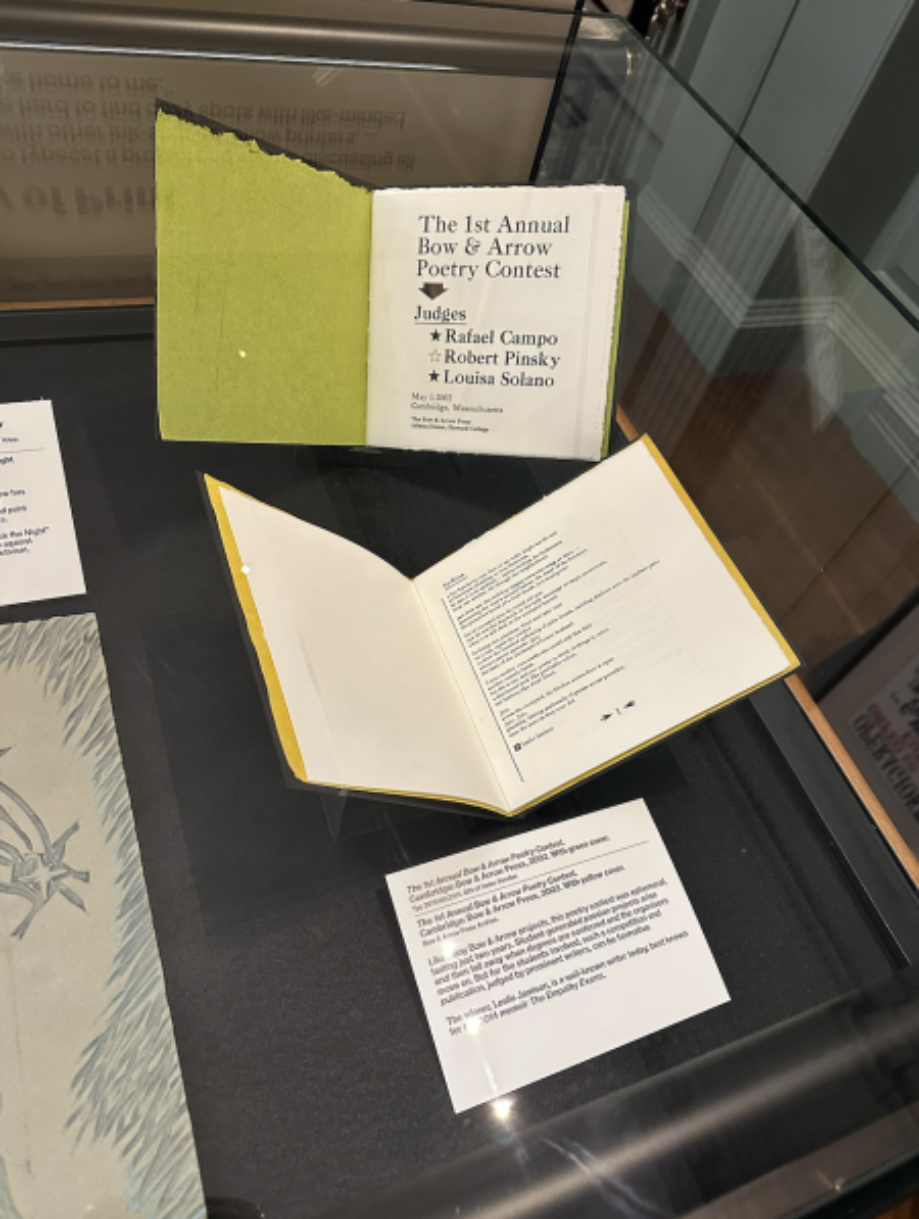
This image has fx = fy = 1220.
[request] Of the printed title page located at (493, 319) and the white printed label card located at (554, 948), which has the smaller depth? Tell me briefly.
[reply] Looks like the white printed label card.
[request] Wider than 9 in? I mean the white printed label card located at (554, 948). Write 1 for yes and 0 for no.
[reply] 0
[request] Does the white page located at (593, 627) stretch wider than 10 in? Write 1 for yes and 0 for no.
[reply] 0
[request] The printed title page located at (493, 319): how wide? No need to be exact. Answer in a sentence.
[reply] I'd put it at 6 in.
